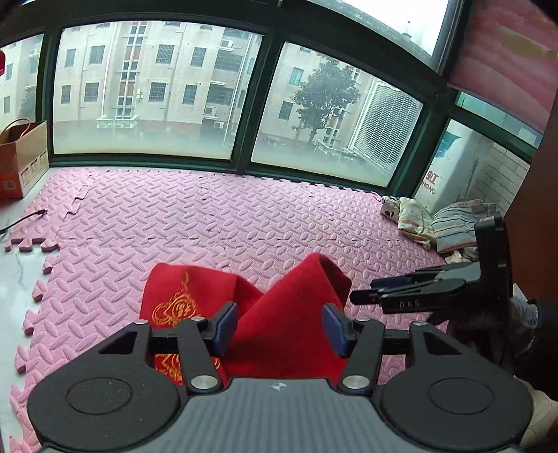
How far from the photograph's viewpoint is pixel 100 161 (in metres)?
0.557

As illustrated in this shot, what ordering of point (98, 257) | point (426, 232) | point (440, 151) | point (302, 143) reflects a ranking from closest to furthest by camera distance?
point (98, 257), point (426, 232), point (302, 143), point (440, 151)

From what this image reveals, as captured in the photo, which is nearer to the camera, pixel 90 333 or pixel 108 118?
pixel 90 333

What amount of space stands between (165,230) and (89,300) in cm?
19.0

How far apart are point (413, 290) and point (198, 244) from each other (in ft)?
1.096

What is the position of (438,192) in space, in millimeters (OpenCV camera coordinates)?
(734, -248, 1030)

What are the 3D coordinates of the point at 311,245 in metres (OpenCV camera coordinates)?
(0.061, 0.000, 0.511)

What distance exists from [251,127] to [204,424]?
70.4 cm

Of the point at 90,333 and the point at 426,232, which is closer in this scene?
the point at 90,333

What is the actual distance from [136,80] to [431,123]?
96.4 centimetres

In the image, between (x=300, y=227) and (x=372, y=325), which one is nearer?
(x=372, y=325)

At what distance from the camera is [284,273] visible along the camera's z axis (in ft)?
1.398

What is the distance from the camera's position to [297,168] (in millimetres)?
815

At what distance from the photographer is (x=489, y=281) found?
0.583 feet

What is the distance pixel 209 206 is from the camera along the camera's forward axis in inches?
20.68

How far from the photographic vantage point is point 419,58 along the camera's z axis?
602mm

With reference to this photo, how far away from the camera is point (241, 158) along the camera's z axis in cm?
69.4

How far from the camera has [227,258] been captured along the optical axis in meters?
0.417

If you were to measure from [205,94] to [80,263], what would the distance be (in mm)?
524

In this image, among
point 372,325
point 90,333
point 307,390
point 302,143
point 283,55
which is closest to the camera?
point 307,390

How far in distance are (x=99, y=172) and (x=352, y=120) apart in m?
0.761

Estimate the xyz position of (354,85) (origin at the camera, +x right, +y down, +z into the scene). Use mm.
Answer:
(227, -493, 666)

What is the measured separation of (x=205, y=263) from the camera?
15.40 inches
